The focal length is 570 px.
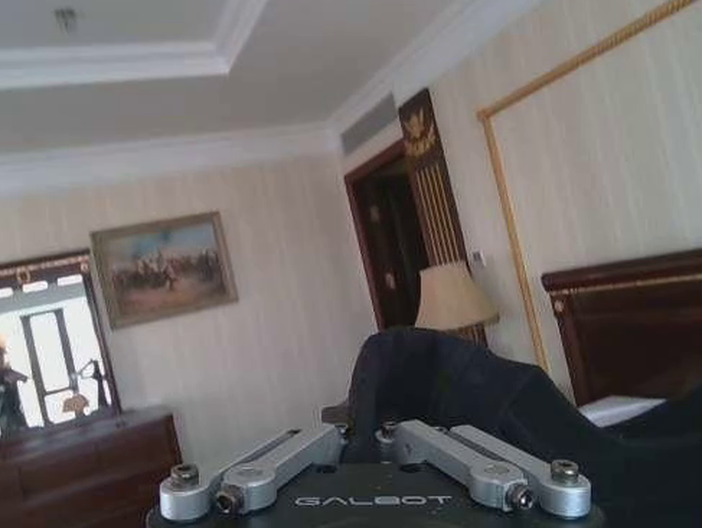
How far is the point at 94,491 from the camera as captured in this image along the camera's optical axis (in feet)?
8.951

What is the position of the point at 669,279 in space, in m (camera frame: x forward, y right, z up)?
(1.975, 1.084, -0.053)

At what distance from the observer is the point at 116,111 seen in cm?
291.9

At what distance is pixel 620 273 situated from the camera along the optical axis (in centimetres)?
213.1

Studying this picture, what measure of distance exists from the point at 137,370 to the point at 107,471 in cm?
69.5

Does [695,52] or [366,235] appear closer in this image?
[695,52]

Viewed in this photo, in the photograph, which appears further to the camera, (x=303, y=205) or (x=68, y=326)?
(x=303, y=205)

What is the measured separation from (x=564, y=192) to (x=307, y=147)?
2084 millimetres

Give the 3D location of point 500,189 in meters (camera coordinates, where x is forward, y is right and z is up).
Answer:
(2.678, 0.692, 0.342)

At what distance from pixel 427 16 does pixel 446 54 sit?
20.5 cm

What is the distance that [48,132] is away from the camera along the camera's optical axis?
295.2cm

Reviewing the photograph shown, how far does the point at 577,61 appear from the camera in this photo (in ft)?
7.207

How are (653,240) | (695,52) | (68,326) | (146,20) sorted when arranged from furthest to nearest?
1. (68,326)
2. (146,20)
3. (653,240)
4. (695,52)

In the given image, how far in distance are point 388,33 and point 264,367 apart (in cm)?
211.8

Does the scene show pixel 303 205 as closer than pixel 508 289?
No

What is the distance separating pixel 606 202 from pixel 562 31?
0.680 m

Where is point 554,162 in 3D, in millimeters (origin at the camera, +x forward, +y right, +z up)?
(2392, 836, 417)

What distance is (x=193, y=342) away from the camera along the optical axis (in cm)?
349.3

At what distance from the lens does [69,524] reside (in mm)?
2657

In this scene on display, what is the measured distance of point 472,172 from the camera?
111.90 inches

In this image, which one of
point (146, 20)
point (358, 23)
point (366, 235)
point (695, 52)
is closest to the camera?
point (695, 52)

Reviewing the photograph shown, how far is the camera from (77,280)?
126.35 inches

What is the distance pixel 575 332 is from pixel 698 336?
1.665 feet
